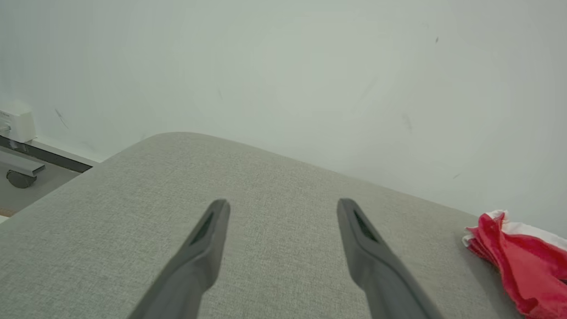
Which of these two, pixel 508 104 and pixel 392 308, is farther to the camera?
pixel 508 104

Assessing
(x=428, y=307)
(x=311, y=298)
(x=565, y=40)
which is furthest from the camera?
(x=565, y=40)

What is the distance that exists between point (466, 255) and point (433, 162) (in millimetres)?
361

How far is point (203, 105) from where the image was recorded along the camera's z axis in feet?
2.215

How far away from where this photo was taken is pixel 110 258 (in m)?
0.206

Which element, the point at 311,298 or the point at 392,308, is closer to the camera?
the point at 392,308

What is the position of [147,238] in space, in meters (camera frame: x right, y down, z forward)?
(-0.123, 0.071, 0.232)

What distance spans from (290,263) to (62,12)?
0.817 meters

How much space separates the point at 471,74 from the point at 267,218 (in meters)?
0.533

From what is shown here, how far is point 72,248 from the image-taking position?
20.9 cm

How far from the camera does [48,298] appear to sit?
0.551ft

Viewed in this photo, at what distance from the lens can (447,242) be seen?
0.327 metres

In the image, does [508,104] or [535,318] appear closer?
[535,318]

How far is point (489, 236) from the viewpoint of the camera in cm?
29.2

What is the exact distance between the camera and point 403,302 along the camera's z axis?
62mm

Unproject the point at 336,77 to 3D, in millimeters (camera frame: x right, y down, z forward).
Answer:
(115, -176, 599)

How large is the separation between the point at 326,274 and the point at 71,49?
2.711 feet

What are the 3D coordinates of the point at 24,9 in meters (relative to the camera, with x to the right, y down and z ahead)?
(-0.653, -0.382, 0.660)

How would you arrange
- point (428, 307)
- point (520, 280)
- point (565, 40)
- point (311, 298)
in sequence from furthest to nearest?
point (565, 40)
point (520, 280)
point (311, 298)
point (428, 307)

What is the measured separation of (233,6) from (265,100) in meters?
0.202

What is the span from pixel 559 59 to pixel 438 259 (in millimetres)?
528

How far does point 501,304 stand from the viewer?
0.249 meters

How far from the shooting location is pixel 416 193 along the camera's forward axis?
666 millimetres
